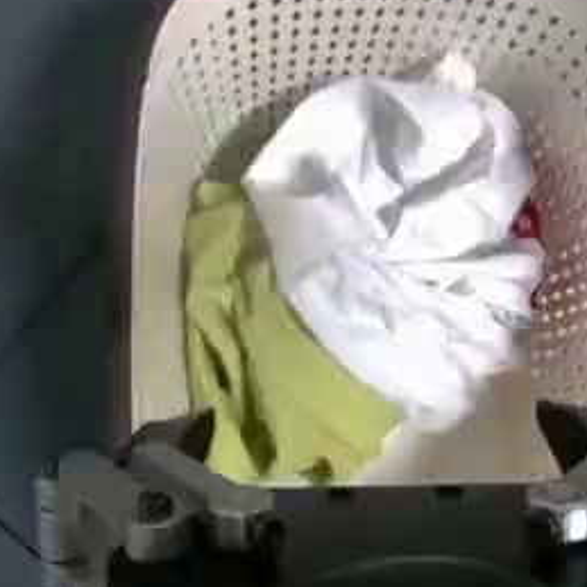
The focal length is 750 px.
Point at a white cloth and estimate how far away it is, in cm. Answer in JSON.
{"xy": [386, 182], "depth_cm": 47.0}
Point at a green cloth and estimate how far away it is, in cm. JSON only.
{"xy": [307, 422], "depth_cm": 44.7}
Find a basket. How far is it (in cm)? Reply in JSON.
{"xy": [295, 10], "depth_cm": 44.4}
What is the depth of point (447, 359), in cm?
46.3
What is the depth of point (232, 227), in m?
0.462
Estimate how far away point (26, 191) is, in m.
0.561
